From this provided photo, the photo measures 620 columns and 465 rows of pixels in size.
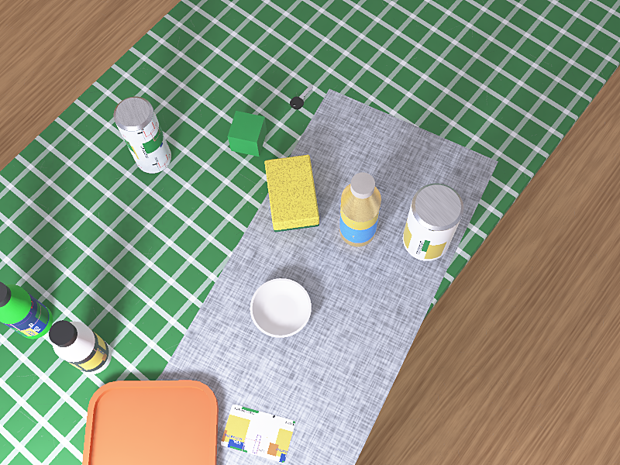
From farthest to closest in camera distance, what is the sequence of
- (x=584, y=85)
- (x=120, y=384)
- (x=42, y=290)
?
(x=584, y=85) > (x=42, y=290) > (x=120, y=384)

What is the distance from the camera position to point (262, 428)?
37.42 inches

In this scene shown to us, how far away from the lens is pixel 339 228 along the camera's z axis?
1.053 metres

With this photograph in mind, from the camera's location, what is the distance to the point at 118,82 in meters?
1.151

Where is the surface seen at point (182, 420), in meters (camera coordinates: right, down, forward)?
(-0.166, 0.244, 0.954)

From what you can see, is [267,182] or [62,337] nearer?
[62,337]

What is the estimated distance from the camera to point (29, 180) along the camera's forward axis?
1.090m

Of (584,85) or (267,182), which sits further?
(584,85)

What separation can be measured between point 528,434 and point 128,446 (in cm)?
99.2

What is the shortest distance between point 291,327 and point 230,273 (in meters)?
0.117

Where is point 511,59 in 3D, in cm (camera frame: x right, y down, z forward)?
(31.6, -27.2, 115.3)

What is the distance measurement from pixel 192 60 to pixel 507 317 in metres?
0.968

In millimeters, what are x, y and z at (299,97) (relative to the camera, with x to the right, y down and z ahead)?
(-16, -208, 1132)

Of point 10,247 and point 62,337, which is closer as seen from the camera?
point 62,337

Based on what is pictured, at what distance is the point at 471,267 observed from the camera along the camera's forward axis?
5.766ft

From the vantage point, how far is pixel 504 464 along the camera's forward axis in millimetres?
1590

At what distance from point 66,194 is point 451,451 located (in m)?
1.001

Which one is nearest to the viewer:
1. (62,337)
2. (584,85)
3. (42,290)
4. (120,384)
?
(62,337)

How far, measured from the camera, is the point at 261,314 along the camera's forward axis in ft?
3.287

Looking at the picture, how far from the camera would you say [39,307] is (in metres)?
0.966

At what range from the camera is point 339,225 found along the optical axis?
3.382 feet

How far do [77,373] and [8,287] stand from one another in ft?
0.505

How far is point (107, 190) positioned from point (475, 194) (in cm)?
53.9
